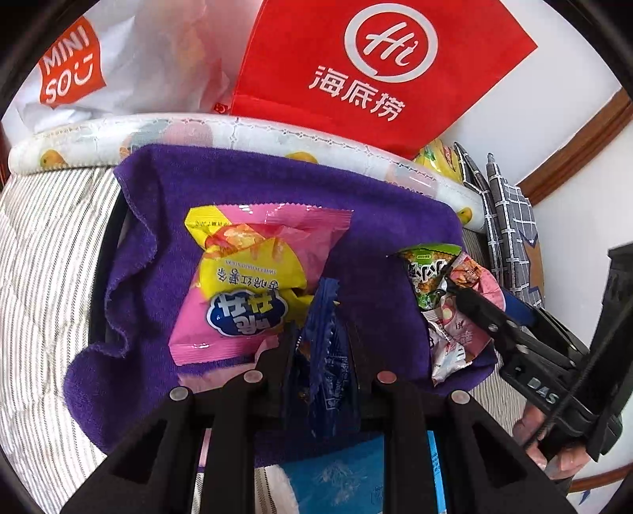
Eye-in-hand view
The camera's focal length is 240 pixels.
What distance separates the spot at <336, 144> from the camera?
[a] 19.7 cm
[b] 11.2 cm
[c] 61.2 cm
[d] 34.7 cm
a
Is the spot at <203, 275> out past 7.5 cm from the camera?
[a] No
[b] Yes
b
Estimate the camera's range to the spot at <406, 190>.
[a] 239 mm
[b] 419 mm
a
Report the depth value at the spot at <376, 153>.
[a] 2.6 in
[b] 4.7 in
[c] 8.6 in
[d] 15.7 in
c
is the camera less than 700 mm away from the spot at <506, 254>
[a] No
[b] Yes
b
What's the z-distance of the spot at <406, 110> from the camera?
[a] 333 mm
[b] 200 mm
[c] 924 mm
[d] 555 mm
b
